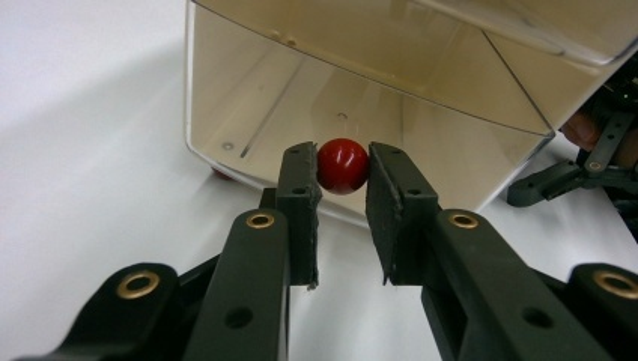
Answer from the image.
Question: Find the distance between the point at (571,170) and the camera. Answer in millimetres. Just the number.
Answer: 200

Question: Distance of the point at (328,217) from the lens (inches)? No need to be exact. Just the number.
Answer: 7

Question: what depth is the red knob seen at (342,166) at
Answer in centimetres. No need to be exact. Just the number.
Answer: 10

